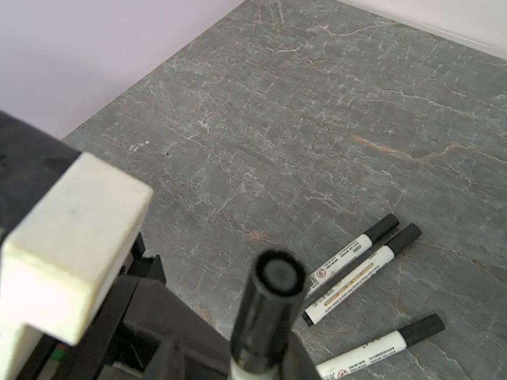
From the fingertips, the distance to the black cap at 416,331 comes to 248 millimeters.
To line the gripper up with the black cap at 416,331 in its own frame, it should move 157 millimeters right and 149 millimeters down.
